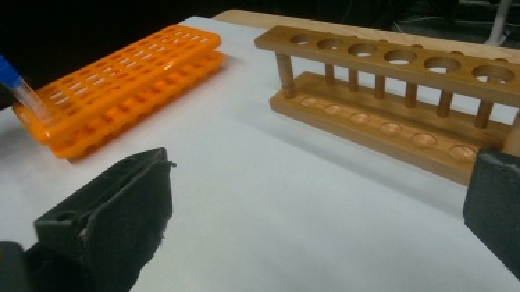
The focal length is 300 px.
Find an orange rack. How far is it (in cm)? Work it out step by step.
Position in the image: (100, 99)
Endpoints: (35, 137), (215, 34)
Apparent span = sqrt((215 - 35)^2 + (137 - 34)^2) = 207 px
Physical span ≈ 23.8 cm
Distance = focal length * physical span / apparent span = 300 * 23.8 / 207 = 34.5 cm
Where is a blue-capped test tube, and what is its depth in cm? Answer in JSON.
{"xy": [13, 85], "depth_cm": 27.5}
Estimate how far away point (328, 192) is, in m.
0.246
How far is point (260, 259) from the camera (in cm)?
21.4
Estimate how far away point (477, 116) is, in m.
0.245
